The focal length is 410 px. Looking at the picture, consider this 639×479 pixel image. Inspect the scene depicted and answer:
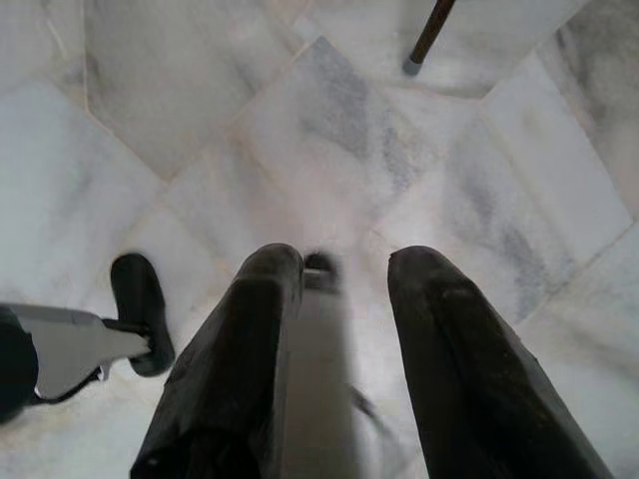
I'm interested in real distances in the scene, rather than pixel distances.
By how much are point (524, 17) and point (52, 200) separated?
31.34 inches

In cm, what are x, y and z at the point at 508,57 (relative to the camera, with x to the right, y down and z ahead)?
(30.2, -27.5, 62.8)

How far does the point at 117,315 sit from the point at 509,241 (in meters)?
0.636

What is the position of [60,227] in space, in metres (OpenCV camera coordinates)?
(-0.404, -0.007, 0.630)

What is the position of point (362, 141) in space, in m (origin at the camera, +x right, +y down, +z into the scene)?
(0.072, -0.143, 0.631)

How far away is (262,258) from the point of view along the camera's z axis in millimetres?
91

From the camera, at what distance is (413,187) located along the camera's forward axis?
0.634 metres

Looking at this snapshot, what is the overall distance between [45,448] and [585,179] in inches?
38.29

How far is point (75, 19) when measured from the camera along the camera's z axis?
0.620m

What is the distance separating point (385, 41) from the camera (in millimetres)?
625

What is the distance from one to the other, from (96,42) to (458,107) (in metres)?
0.574

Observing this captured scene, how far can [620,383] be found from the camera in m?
0.646

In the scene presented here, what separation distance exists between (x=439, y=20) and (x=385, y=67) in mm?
119

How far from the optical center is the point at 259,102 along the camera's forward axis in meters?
0.627

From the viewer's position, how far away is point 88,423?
645mm

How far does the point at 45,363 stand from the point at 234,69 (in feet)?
1.551

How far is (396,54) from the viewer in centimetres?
62.5

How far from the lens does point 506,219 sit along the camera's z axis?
0.637m
